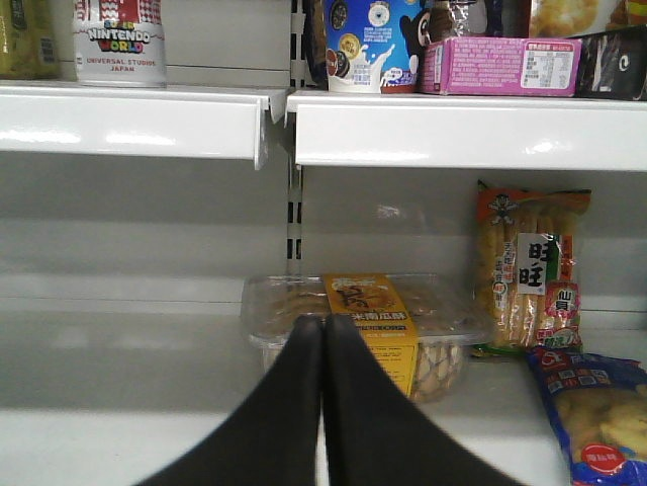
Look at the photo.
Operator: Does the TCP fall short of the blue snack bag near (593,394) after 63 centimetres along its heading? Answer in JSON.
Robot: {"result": false}
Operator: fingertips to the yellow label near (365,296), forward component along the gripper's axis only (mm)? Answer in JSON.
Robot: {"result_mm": 345}
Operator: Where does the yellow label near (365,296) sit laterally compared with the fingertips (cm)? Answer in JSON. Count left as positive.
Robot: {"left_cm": -4.4}
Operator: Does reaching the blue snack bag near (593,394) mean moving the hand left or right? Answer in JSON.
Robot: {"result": "right"}
